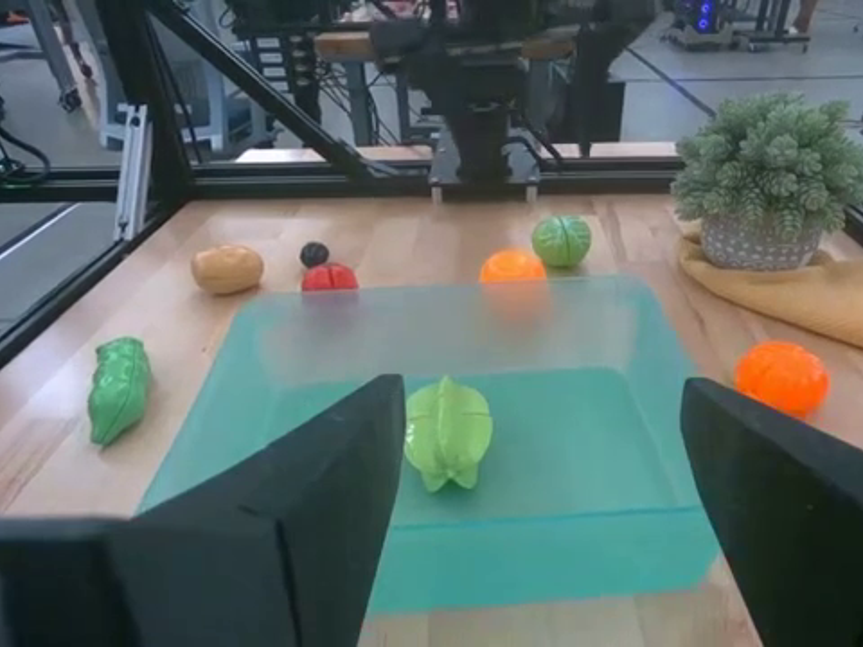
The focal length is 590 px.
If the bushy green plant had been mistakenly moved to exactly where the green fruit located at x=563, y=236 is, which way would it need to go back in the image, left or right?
right
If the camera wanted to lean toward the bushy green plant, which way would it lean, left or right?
right
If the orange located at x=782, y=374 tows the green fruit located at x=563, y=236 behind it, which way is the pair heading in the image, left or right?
right
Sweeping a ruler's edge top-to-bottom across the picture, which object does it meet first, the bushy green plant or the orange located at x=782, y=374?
the bushy green plant
